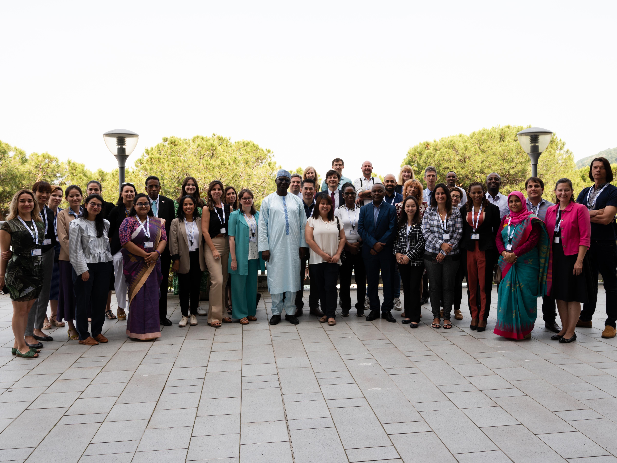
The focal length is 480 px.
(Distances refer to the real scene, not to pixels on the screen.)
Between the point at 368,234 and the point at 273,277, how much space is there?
4.75 feet

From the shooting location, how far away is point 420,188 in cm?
683

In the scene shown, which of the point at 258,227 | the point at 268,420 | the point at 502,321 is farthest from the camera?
the point at 258,227

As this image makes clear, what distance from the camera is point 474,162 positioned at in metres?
28.8

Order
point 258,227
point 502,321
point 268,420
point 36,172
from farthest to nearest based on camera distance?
point 36,172 > point 258,227 > point 502,321 > point 268,420

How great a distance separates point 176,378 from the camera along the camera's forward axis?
4.47 m

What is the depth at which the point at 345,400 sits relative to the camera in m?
3.85

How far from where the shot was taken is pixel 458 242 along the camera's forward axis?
6.18 meters

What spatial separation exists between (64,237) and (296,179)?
320cm

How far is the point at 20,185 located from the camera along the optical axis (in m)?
24.2

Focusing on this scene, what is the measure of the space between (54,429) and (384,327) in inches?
158

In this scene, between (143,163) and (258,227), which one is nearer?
(258,227)

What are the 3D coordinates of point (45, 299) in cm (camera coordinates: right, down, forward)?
(-313, 81, 582)

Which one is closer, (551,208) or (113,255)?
(551,208)

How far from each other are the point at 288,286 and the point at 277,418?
3208 mm

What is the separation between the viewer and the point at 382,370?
4.59m

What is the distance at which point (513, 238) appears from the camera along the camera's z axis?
5.52 m

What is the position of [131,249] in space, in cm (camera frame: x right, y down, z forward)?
(-209, 22, 577)

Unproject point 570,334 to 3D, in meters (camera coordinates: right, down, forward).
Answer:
(3.00, 1.18, 5.43)

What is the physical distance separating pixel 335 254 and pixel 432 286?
1.37m

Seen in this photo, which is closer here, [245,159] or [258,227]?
[258,227]

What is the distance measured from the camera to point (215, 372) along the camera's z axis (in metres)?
4.61

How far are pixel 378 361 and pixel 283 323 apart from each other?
6.97 ft
